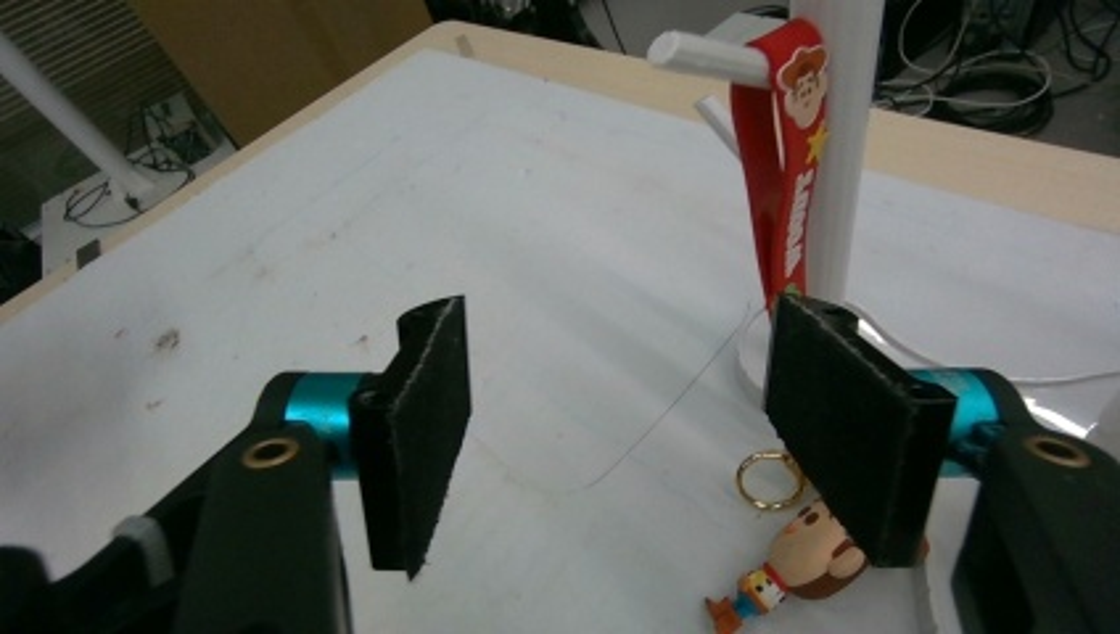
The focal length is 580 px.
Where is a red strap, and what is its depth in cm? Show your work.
Pixel: (780, 167)
Opposite edges: (743, 163), (817, 163)
Size in the image = 817 - 743 = 74 px
Physical size ≈ 1.8 cm
Distance = focal length · physical size / size in the image = 580 · 1.8 / 74 = 14.1 cm
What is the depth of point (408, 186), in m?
0.421
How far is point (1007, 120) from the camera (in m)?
1.225
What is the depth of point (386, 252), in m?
0.375
